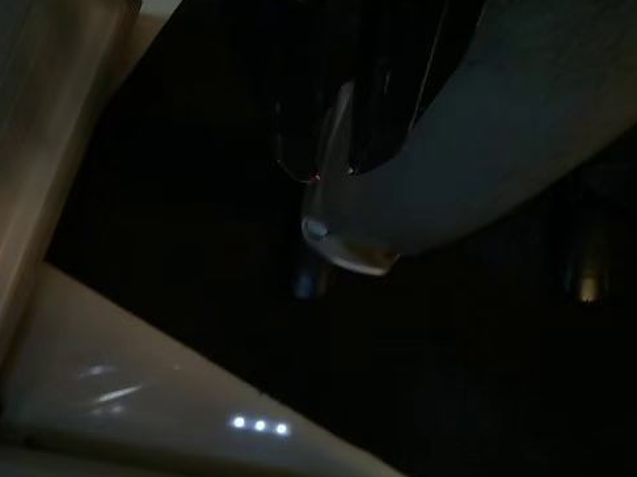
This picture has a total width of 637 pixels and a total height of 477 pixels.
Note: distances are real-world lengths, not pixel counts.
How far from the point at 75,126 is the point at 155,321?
0.809 ft

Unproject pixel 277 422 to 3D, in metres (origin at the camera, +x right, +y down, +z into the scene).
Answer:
(-0.045, 0.199, 0.563)

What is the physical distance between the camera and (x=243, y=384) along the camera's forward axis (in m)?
0.573

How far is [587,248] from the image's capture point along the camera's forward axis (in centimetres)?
58.9

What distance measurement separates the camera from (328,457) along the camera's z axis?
55.6cm

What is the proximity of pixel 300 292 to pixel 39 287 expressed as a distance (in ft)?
1.009

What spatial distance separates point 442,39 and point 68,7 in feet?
1.928

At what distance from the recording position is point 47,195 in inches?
21.97

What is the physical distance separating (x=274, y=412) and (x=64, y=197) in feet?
1.150

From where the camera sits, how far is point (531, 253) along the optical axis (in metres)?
0.590

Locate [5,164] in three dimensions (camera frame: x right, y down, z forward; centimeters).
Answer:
(-30.6, -7.2, 48.9)

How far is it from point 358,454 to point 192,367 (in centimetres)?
20.4

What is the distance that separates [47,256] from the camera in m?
0.599

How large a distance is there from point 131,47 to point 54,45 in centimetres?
14.5

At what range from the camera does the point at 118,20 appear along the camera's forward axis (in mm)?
627

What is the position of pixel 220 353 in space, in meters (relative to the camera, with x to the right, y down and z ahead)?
(-0.110, 0.128, 0.576)

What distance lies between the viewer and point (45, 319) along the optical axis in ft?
1.922

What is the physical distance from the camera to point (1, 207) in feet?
1.655

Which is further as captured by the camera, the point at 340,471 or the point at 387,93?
the point at 340,471

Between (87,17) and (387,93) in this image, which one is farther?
(87,17)
